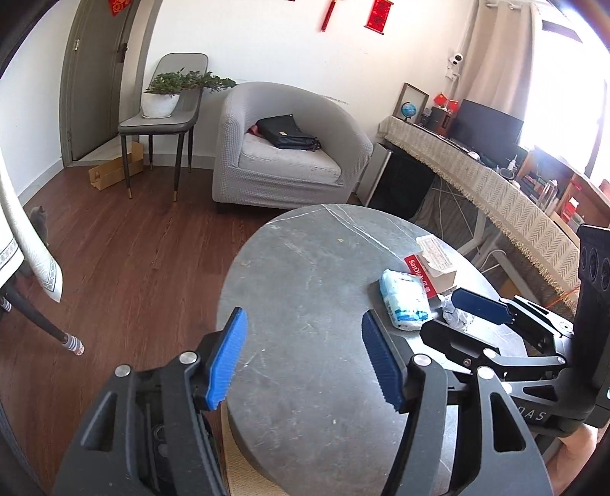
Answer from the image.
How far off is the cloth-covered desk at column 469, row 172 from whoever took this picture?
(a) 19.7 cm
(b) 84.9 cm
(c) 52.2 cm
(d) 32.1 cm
(b) 84.9 cm
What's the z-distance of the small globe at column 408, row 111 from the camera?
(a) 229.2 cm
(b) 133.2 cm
(b) 133.2 cm
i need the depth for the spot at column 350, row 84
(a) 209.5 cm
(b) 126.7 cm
(b) 126.7 cm
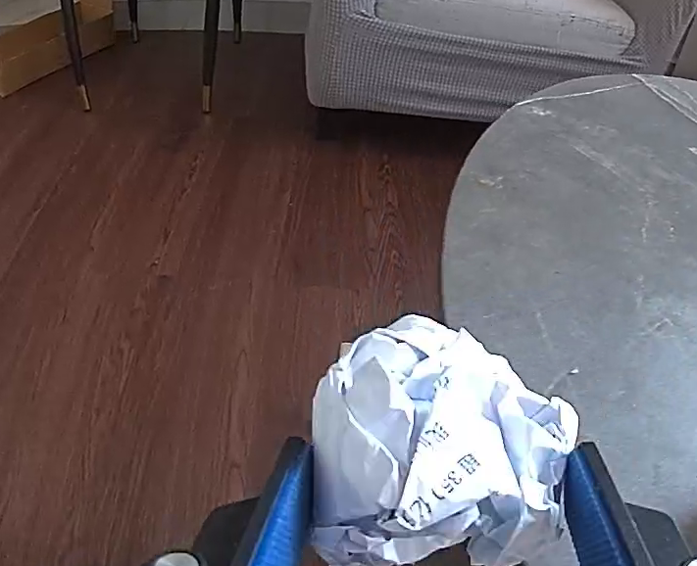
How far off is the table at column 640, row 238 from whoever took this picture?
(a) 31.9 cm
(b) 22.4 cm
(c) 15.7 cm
(b) 22.4 cm
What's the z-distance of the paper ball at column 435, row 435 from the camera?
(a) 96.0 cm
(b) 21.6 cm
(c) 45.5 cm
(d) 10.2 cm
(d) 10.2 cm
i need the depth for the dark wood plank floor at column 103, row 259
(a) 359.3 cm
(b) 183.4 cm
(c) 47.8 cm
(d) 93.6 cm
(d) 93.6 cm
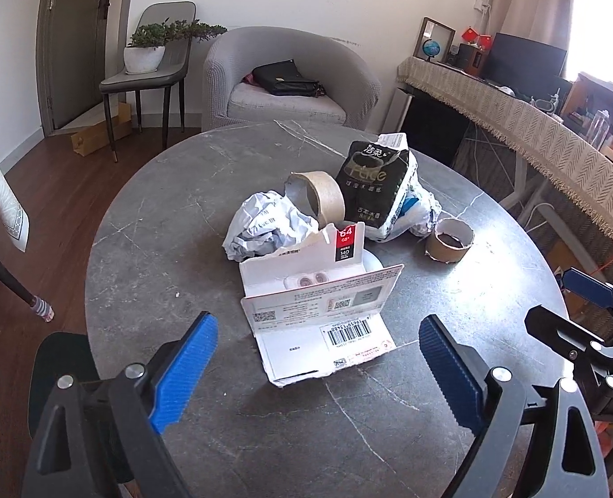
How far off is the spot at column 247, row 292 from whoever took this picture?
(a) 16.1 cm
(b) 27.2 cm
(a) 16.1 cm
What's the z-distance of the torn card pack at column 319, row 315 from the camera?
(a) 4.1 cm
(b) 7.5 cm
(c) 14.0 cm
(c) 14.0 cm
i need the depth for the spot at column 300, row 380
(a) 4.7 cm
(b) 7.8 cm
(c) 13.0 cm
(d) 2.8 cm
(c) 13.0 cm
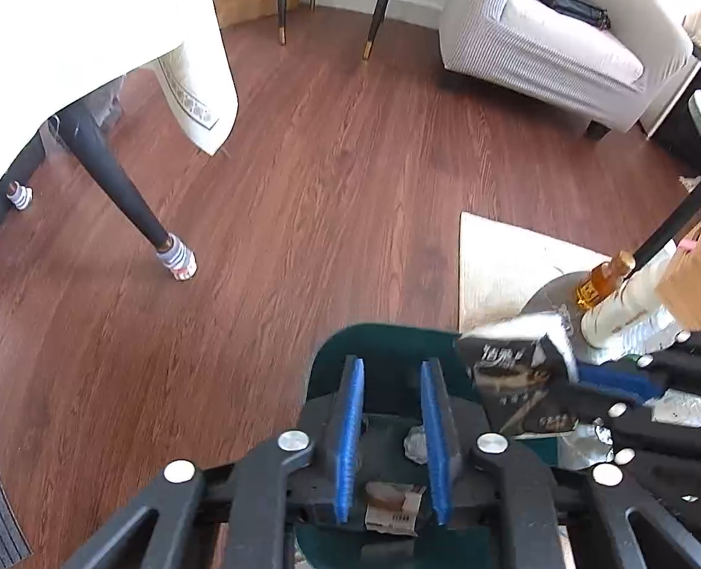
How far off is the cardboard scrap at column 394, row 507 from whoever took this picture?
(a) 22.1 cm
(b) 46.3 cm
(b) 46.3 cm
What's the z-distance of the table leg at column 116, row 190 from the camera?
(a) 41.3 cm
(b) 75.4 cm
(a) 41.3 cm
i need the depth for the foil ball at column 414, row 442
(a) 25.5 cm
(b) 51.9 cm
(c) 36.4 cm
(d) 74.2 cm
(b) 51.9 cm
